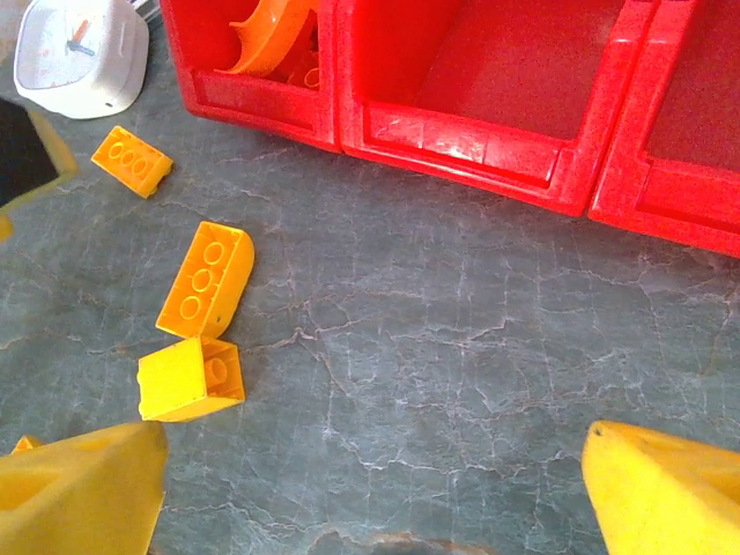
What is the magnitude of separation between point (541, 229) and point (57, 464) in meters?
0.199

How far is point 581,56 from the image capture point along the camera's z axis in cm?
23.2

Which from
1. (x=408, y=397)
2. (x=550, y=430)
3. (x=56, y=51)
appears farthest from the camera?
(x=56, y=51)

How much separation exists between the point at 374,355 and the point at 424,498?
0.067m

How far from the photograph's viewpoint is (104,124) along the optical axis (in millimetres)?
357

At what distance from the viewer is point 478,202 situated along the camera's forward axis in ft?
0.750

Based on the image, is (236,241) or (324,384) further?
(236,241)

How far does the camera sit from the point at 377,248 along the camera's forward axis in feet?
0.786

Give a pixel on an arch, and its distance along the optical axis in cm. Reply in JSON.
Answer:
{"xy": [273, 35], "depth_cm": 24.0}

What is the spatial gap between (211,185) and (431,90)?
0.152 metres

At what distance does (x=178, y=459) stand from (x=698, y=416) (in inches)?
9.57

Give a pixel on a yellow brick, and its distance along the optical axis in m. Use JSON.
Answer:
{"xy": [190, 378], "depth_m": 0.215}

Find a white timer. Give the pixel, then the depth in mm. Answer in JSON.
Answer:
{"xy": [81, 41], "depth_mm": 337}

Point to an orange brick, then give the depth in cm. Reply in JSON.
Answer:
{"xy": [206, 278], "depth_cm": 25.0}

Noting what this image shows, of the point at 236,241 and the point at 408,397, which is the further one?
the point at 236,241

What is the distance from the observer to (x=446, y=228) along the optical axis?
23.0 centimetres

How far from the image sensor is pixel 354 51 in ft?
0.654

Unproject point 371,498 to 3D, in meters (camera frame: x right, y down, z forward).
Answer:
(-0.001, 0.101, 0.201)

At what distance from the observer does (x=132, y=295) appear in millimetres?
288

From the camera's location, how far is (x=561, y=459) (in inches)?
7.15

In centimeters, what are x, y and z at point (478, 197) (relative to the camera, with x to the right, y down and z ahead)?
(5.3, -3.9, 23.0)
